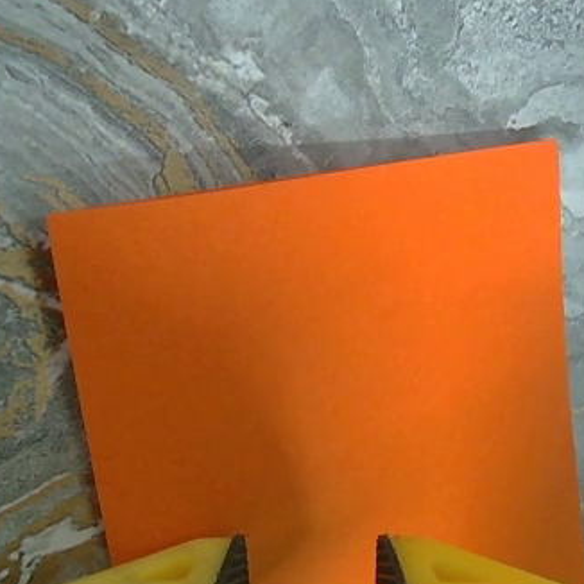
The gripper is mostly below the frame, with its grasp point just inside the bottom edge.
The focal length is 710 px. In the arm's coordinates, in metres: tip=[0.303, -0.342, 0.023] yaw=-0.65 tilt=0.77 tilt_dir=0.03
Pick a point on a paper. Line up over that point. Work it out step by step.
Paper: at (310, 346)
Spot straight below the gripper: (274, 557)
Offset right in the picture: about 0.005 m
Offset up in the picture: about 0.030 m
Picture right, in the arm's axes = (cos(yaw), sin(yaw)) = (cos(-0.65), sin(-0.65)) = (0.796, -0.605)
Picture up, in the arm's axes = (-sin(yaw), cos(yaw)) = (0.605, 0.796)
Move = offset right * picture right + offset up * picture up = 0.005 * (0.796, -0.605) + 0.030 * (0.605, 0.796) = (0.022, 0.021) m
Goal = tip + move = (0.303, -0.342) + (0.022, 0.021) = (0.325, -0.321) m
Length of the move = sqrt(0.022^2 + 0.021^2) = 0.030 m
Lined up before the move (within 0.02 m)? 0.030 >= 0.02, so no
